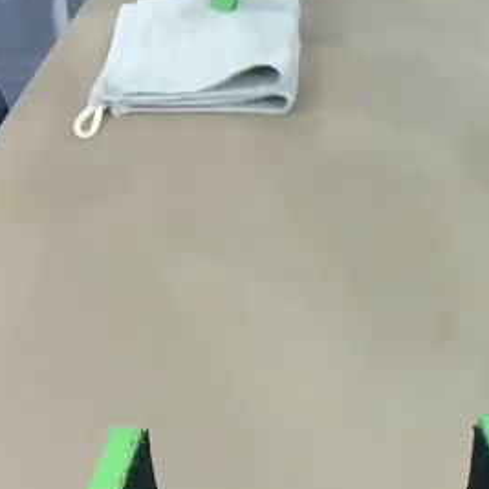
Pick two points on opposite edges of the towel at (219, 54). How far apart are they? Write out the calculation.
Physical span ≈ 17.6 cm
Endpoints: (103, 69), (299, 44)
Span in pixels = √((299 - 103)² + (69 - 44)²) = 198 px
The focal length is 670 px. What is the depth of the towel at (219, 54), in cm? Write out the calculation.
Distance from the camera = focal length · physical span / span in pixels = 670 · 17.6 / 198 = 59.6 cm
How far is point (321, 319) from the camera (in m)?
0.398
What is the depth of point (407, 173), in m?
0.497
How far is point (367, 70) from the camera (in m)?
0.599
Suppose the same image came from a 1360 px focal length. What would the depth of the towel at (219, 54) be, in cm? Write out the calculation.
Distance from the camera = focal length · physical span / span in pixels = 1360 · 17.6 / 198 = 120.9 cm
